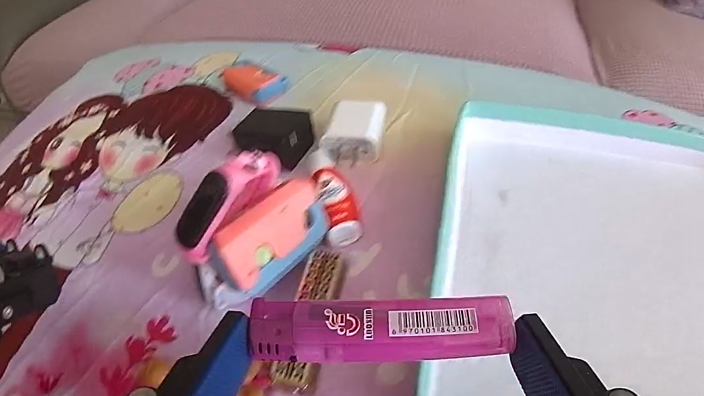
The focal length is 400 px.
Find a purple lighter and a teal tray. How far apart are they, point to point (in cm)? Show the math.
Purple lighter: pixel (382, 329), depth ≈ 11.0 cm
Teal tray: pixel (439, 264), depth ≈ 19.1 cm
Gap in the image plane ≈ 3.0 cm
Depth gap = 19.1 − 11.0 = 8.1 cm
Straight-line distance = √(gap in the image plane² + depth gap²) = √(3.0² + 8.1²) = 8.6 cm
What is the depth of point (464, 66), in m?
0.378
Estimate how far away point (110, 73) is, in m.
0.442
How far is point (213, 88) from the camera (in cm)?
38.2
